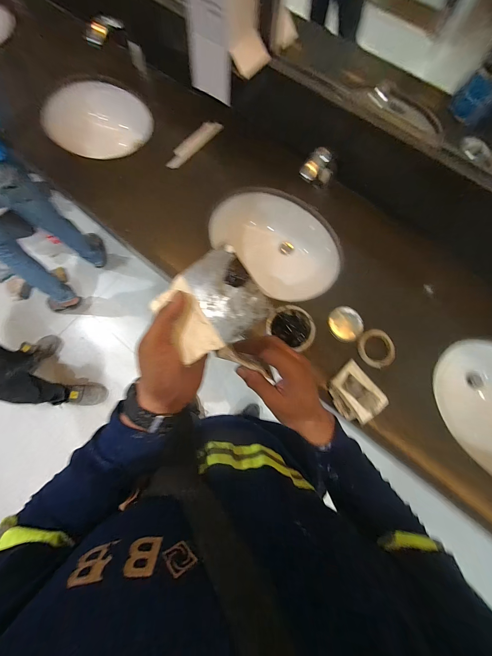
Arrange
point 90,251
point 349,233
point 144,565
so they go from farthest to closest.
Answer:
point 90,251 → point 349,233 → point 144,565

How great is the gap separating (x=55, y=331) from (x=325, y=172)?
1.655 meters

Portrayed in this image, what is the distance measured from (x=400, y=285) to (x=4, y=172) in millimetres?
1476

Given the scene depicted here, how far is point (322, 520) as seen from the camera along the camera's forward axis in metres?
0.347

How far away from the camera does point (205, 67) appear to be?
2.139ft

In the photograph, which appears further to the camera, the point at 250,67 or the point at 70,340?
the point at 70,340

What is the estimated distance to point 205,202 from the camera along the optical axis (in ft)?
2.830

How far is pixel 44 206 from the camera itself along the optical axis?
1173mm

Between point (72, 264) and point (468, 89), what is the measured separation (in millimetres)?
2224

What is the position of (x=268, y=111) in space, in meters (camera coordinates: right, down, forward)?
(0.071, -0.678, 0.776)

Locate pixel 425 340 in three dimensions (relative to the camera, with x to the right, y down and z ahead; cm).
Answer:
(48.4, 3.3, 67.0)

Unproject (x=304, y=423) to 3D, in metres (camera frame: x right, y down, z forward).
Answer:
(0.073, 0.119, 0.309)

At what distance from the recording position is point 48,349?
1.476 meters

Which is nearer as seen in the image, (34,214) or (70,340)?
(34,214)

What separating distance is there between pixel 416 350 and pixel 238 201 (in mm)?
732

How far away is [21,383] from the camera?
1124mm

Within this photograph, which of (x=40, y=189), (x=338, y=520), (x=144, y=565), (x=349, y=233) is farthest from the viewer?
(x=40, y=189)

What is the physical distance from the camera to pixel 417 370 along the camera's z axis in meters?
0.697

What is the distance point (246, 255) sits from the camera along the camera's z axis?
0.960 m

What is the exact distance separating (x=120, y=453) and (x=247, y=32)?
91.7 cm

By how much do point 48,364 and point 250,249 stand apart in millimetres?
1376

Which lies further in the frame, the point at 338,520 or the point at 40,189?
the point at 40,189

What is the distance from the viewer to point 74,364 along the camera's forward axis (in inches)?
62.23
